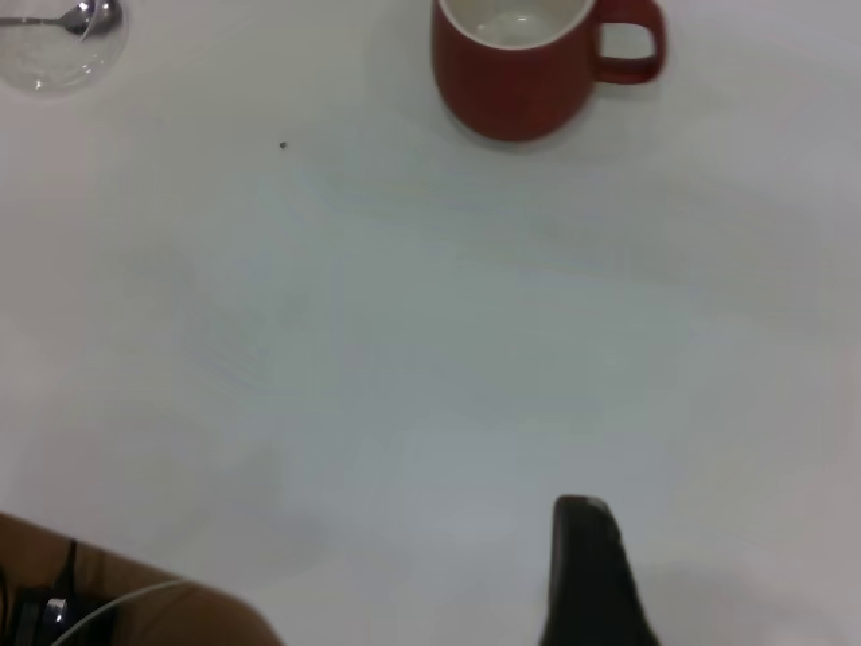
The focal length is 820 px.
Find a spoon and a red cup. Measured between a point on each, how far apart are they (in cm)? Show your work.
Spoon: at (76, 20), depth ≈ 50.7 cm
Red cup: at (518, 63), depth ≈ 38.0 cm
Gap across the image ≈ 26.6 cm
Depth gap = 50.7 - 38.0 = 12.7 cm
Straight-line distance = √(gap across the image² + depth gap²) = √(26.6² + 12.7²) = 29.5 cm
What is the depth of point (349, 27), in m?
0.48
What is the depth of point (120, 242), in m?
0.46
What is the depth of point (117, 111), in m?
0.49
